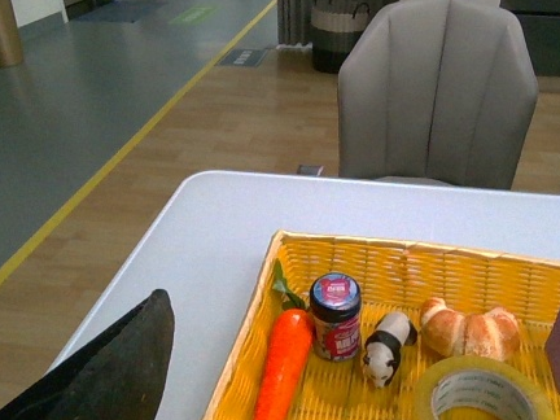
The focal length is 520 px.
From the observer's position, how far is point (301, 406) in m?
0.464

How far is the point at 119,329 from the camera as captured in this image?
0.088 meters

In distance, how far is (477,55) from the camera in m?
1.035

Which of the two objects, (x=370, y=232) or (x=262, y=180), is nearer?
(x=370, y=232)

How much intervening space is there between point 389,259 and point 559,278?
18.0 cm

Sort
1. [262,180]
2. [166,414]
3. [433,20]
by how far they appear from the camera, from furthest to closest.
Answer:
[433,20] → [262,180] → [166,414]

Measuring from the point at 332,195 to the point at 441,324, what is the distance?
0.344 meters

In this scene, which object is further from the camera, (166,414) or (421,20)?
(421,20)

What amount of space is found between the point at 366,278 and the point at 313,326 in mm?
98

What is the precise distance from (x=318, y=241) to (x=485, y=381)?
0.223 metres

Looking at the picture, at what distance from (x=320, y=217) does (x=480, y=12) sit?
1.986 feet

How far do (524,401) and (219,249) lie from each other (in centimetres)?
41.5

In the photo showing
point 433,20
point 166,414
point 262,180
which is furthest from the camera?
point 433,20

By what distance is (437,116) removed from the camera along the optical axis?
3.714 feet

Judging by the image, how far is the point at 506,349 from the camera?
463 mm

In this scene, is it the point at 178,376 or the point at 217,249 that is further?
the point at 217,249

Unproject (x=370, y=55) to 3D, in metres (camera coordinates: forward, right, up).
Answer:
(1.093, 0.194, 0.333)

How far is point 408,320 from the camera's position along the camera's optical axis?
0.498 m

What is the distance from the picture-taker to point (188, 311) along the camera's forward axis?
59.7cm

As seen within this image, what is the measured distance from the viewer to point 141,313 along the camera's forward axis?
0.304ft

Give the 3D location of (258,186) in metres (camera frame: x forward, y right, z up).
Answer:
(0.821, -0.032, 0.038)

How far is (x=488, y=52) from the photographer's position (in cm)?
102.2

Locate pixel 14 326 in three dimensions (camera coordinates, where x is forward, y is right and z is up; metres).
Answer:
(1.609, -0.782, -0.344)
